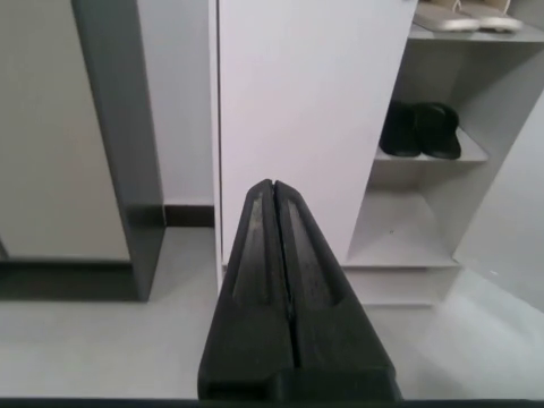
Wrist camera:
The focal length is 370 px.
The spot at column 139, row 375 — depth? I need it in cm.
67.8 centimeters

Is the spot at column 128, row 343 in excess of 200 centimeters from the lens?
no

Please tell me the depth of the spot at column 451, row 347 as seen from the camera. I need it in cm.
78.1 centimeters

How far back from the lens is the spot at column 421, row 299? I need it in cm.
82.7 centimeters

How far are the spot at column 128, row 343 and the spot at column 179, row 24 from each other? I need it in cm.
61.8 centimeters

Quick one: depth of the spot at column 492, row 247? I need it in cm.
68.4 centimeters

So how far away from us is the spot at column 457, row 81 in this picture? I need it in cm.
77.1 centimeters

